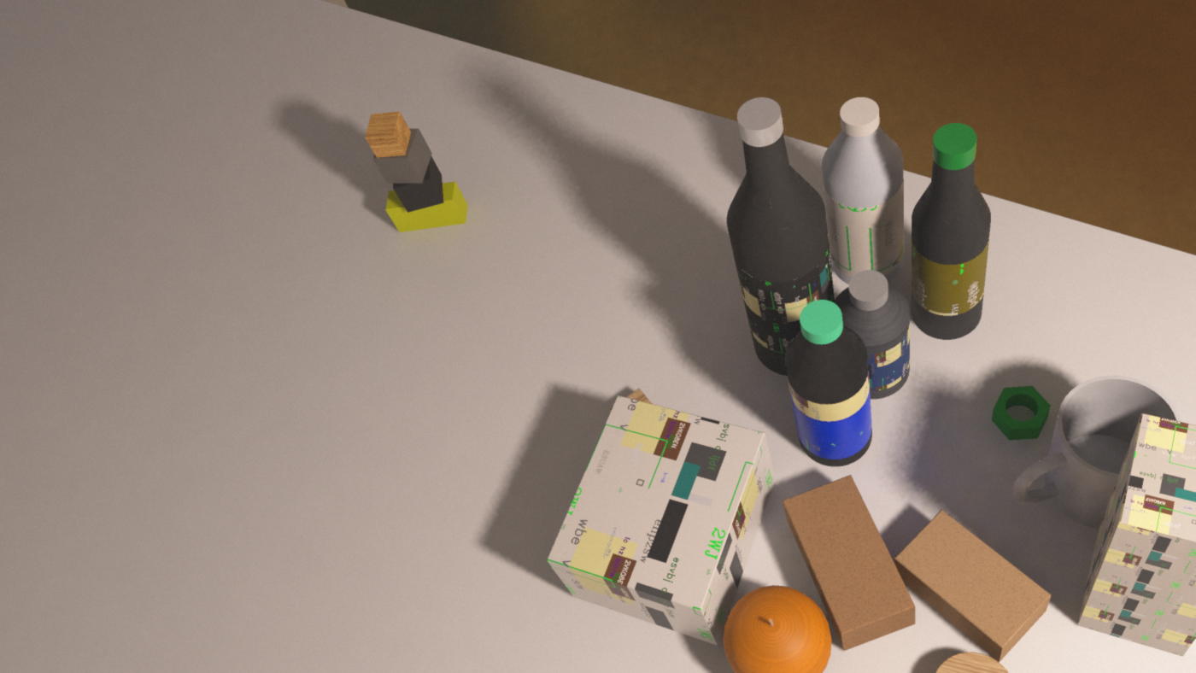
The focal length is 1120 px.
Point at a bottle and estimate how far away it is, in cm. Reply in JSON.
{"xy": [879, 329], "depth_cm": 88.5}
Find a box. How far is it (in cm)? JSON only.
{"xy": [665, 517], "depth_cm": 85.7}
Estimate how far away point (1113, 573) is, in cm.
72.9
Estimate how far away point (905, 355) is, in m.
0.929
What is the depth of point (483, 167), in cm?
121.9
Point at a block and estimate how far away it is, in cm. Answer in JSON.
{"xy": [407, 163], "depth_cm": 109.1}
